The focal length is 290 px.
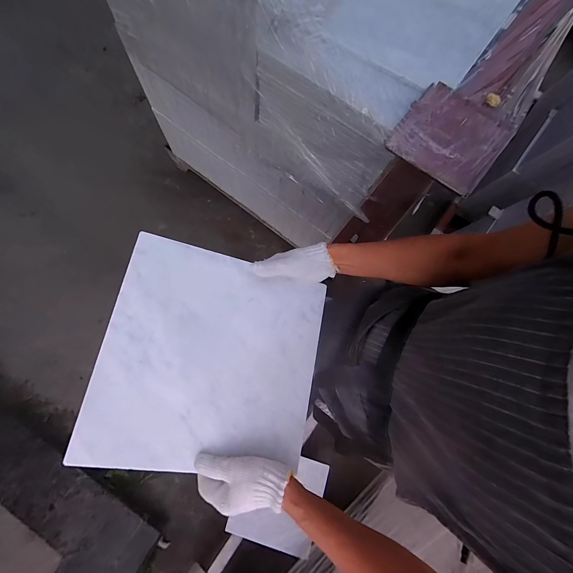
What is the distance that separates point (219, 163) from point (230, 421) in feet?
3.115

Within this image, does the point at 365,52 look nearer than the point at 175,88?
Yes

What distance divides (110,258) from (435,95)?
153.3 centimetres

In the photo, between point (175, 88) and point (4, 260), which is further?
point (4, 260)

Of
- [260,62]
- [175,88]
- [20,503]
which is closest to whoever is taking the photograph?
[260,62]

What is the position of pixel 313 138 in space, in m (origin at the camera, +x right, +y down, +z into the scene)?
(0.055, -0.307, 0.601)

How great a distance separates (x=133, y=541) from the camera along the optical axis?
1.173 metres

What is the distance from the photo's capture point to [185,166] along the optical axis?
1.493 metres

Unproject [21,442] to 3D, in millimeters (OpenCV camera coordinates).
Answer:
(-1156, 682, 1261)

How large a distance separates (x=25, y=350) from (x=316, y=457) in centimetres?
145.2

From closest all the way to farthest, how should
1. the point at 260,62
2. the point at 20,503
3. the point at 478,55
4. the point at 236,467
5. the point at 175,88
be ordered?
the point at 236,467 → the point at 478,55 → the point at 260,62 → the point at 175,88 → the point at 20,503

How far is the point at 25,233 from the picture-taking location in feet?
4.932

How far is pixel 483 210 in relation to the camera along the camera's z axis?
1049 millimetres

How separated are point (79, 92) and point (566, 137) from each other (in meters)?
2.352

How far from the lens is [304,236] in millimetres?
1082

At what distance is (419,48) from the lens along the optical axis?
0.473m

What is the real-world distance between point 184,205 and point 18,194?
0.862m

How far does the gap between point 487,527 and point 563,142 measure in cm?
108.9

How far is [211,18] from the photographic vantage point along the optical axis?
517 mm

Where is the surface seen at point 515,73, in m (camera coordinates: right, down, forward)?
(0.366, -0.339, 0.461)

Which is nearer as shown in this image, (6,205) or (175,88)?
(175,88)

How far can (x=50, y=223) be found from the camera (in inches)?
58.69

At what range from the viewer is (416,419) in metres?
0.295
